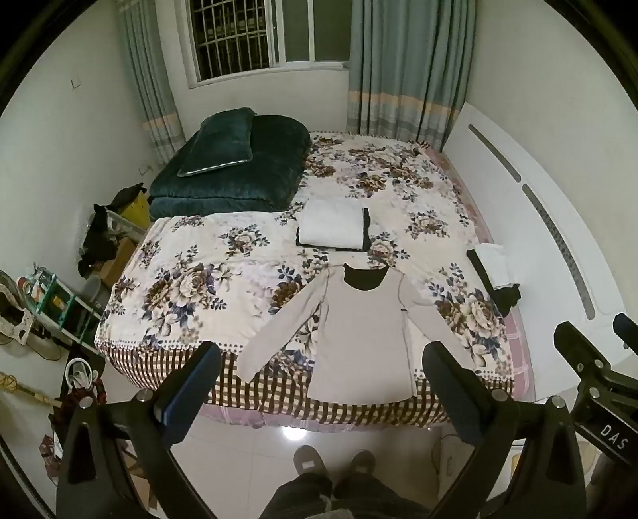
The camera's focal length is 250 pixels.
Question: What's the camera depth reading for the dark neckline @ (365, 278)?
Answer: 90.4 cm

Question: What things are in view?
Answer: Bed, clothes, bedding, curtains, window, grippers, feet

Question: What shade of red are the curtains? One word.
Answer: Blue-grey

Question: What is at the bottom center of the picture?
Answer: A person's legs and feet

